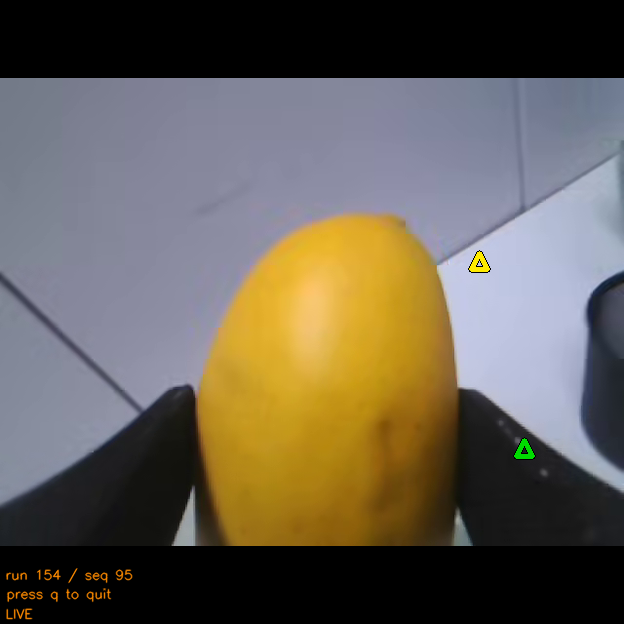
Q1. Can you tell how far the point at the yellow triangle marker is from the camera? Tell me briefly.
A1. About 42 cm from the camera.

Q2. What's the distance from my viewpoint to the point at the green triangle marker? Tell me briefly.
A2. Close to 9 cm.

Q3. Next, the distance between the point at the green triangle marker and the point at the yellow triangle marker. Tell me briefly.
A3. Somewhere around 35 cm.

